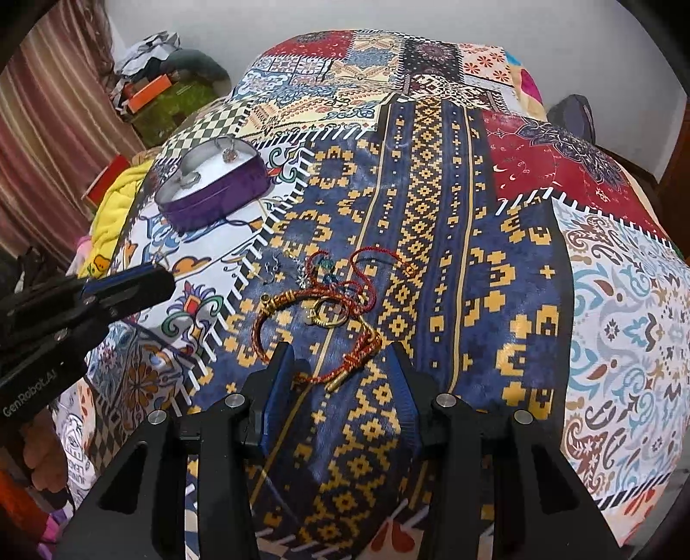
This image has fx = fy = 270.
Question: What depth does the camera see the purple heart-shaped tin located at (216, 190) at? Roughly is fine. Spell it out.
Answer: one hundred eighty-two millimetres

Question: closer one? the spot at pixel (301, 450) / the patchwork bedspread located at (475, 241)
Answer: the spot at pixel (301, 450)

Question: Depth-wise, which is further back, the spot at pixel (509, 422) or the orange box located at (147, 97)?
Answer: the orange box located at (147, 97)

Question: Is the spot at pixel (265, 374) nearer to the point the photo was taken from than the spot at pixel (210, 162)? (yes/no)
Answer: yes

